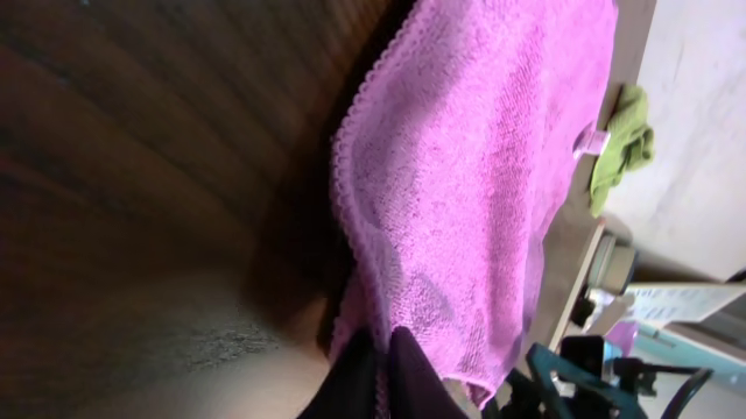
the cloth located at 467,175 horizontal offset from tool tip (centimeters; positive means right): +4
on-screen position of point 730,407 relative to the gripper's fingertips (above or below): below
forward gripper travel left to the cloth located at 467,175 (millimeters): 73
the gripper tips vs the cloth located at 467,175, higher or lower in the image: lower
